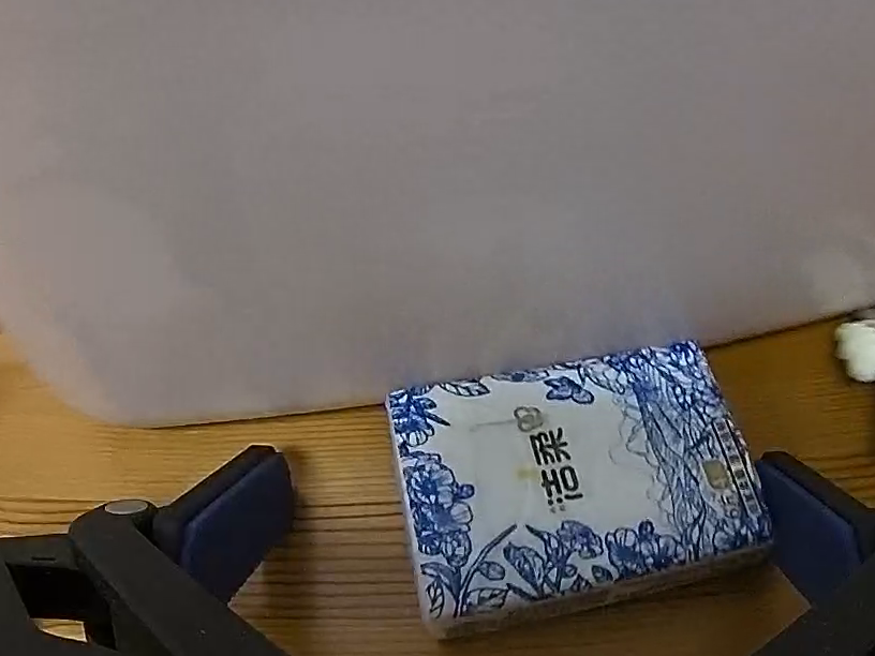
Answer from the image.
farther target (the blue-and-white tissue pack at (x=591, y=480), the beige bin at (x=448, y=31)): The blue-and-white tissue pack.
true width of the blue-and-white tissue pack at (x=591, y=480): 0.061 m.
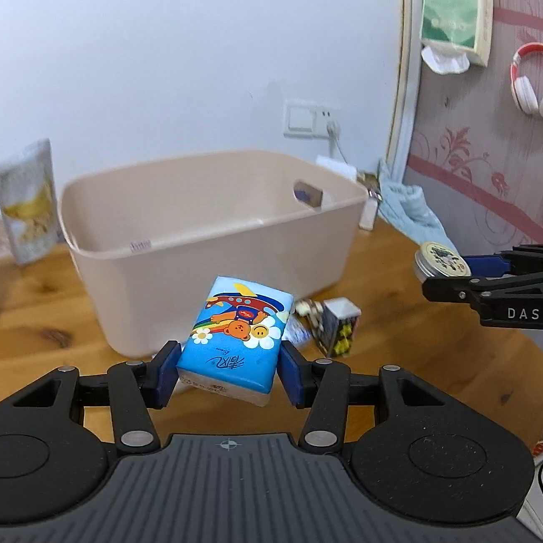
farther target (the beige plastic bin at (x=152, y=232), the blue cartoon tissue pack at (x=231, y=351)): The beige plastic bin.
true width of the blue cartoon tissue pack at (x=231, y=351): 0.041 m.
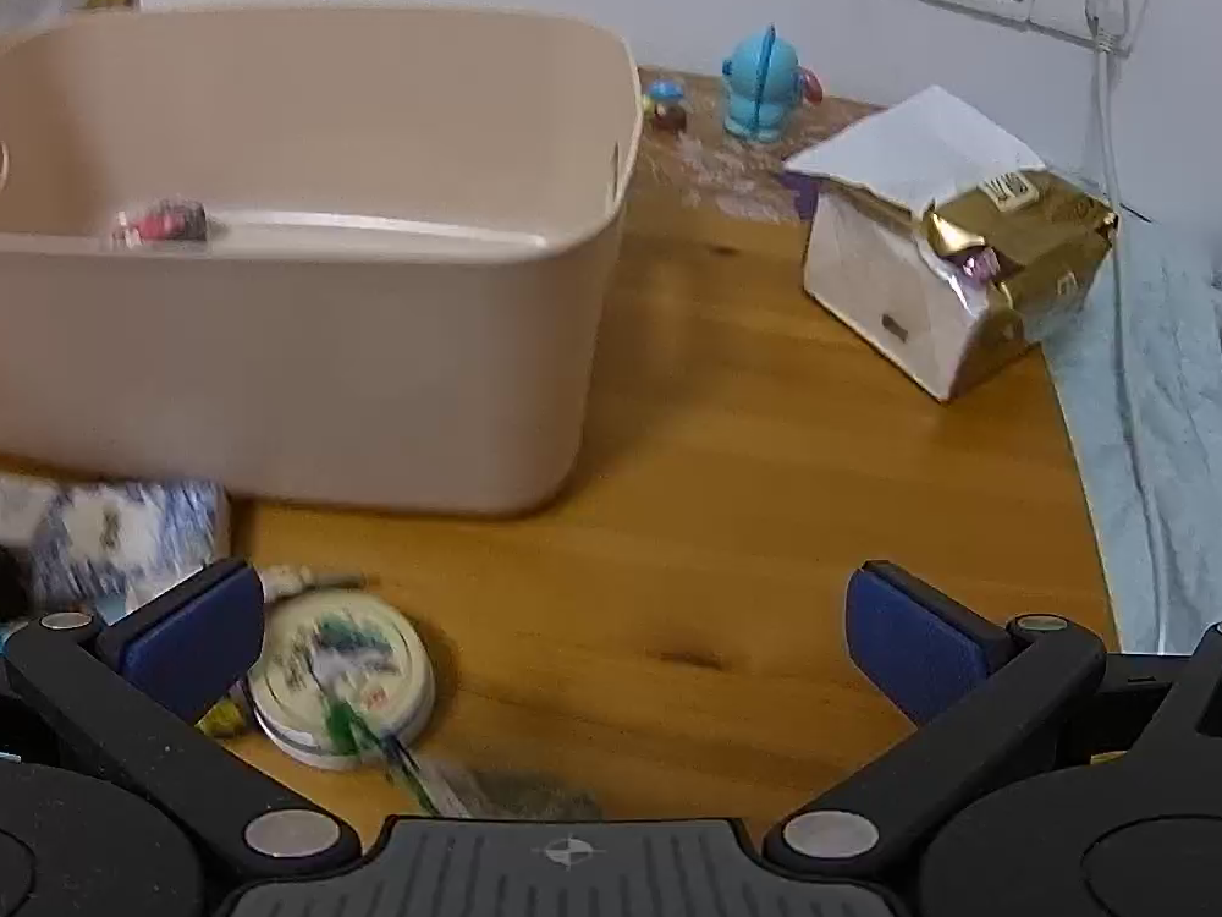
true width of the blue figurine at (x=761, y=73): 0.048 m.
